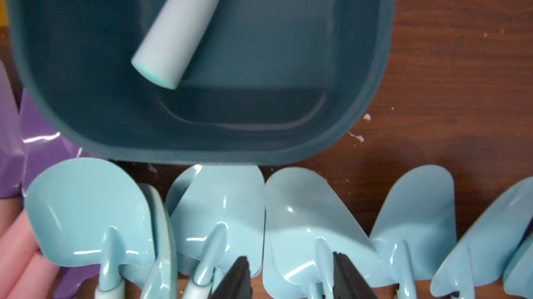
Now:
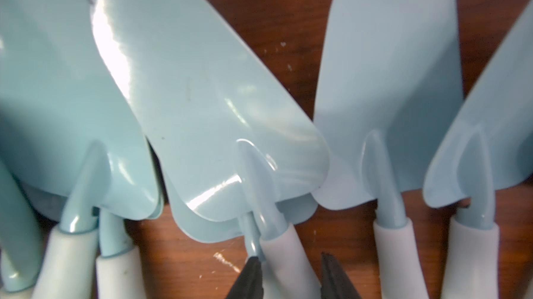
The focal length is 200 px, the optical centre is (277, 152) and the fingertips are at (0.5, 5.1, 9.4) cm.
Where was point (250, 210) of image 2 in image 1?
[319, 281]
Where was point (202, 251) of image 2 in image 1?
out of view
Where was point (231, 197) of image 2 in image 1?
[308, 273]
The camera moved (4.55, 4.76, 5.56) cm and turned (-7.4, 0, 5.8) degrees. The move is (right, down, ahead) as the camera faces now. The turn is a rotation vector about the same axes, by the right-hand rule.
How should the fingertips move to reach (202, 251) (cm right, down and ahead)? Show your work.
Same point in image 1: out of view, so can't triangulate
Depth by eye ≈ 12.1 cm
Right of the camera ≈ -4.6 cm
Down from the camera ≈ 5.6 cm
Offset = (right, down, depth) - fingertips = (-4.6, 5.6, 12.1) - (0.5, 5.1, 9.4) = (-5.1, 0.5, 2.7) cm
If I closed now, would that point be between the fingertips? no
